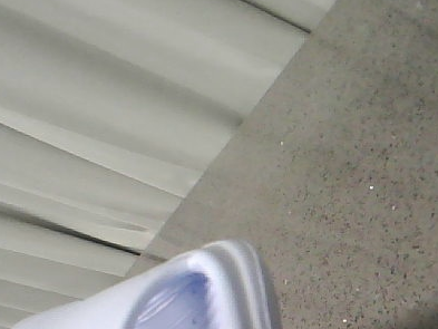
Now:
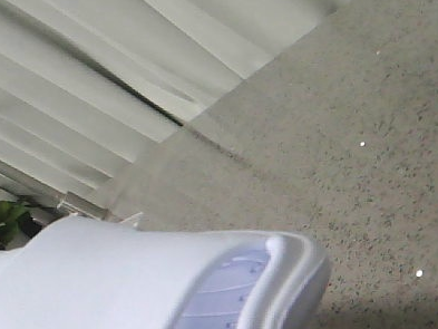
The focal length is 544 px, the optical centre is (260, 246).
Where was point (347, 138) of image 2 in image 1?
[277, 213]
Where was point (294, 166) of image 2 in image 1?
hidden
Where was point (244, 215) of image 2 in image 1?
hidden
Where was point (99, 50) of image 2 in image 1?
[51, 210]
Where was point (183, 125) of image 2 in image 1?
[140, 253]
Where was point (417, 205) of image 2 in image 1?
[341, 241]
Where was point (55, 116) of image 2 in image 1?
[21, 281]
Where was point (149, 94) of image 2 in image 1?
[104, 235]
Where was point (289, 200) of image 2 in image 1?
hidden
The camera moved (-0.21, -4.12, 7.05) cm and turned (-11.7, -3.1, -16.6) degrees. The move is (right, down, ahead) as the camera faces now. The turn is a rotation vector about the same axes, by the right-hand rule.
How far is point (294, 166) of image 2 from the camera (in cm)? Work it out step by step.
Match in image 1: hidden, so can't triangulate
Depth ~ 51.9 cm
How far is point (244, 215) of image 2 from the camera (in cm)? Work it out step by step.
Match in image 1: hidden, so can't triangulate
Depth ~ 56.0 cm
